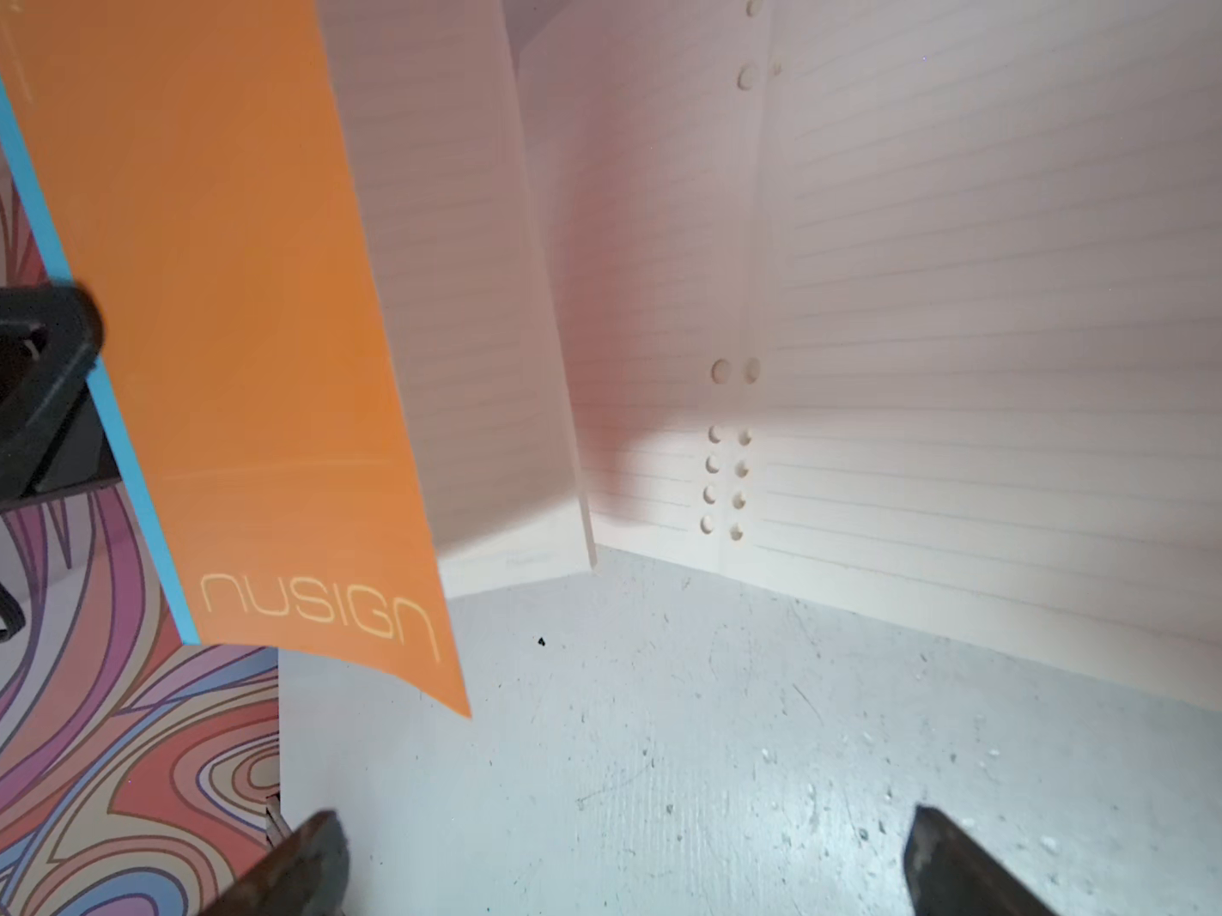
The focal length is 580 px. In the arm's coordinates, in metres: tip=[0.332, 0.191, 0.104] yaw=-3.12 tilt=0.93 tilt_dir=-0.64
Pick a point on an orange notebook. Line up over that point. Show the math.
Orange notebook: pixel (322, 517)
Where the gripper would land: (878, 727)
Offset right in the picture ≈ -0.098 m
Offset up in the picture ≈ 0.052 m
Picture right, in the arm's axes = (cos(yaw), sin(yaw)) = (cos(-3.12), sin(-3.12)) = (-1.000, -0.022)
Picture up, in the arm's axes = (-sin(yaw), cos(yaw)) = (0.022, -1.000)
Move = offset right * picture right + offset up * picture up = -0.098 * (-1.000, -0.022) + 0.052 * (0.022, -1.000) = (0.099, -0.050) m
New position = tip + move = (0.332, 0.191) + (0.099, -0.050) = (0.431, 0.141) m
Length of the move = sqrt(0.099^2 + (-0.050)^2) = 0.111 m
Lined up already (within 0.02 m)? 0.111 >= 0.02, so no
